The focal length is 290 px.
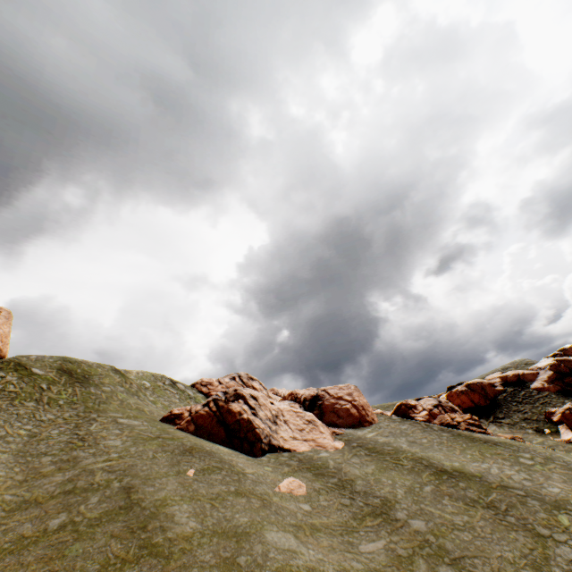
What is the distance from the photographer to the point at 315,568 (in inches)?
485

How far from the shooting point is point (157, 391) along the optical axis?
143 feet

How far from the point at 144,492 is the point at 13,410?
19.4 m

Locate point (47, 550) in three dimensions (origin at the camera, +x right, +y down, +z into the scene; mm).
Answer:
(-9974, 11097, 11977)

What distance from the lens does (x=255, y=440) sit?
88.3 ft

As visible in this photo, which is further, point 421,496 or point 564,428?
point 564,428

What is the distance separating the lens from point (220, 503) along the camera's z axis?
1595 centimetres

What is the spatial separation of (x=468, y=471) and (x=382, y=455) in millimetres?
6573

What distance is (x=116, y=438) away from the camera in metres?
23.7

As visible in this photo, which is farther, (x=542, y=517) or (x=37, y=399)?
(x=37, y=399)

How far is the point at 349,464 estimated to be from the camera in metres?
24.0

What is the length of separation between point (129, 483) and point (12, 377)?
23.7 metres

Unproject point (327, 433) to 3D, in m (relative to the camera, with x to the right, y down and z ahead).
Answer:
(4.40, 15.57, 30.30)

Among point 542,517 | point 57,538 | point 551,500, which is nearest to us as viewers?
point 57,538

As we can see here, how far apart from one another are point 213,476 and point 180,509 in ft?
14.0

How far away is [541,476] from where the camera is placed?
21.6 meters

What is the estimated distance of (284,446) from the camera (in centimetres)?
2750

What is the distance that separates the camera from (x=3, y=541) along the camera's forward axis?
40.7 ft

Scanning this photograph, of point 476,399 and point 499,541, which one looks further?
point 476,399

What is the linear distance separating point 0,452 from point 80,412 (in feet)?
29.3

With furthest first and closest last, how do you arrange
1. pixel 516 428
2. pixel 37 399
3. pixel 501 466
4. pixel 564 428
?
pixel 516 428 > pixel 564 428 > pixel 37 399 > pixel 501 466

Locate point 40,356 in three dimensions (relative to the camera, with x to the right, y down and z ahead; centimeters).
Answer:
(-3289, 941, 3834)

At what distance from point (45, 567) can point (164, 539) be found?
4332 millimetres
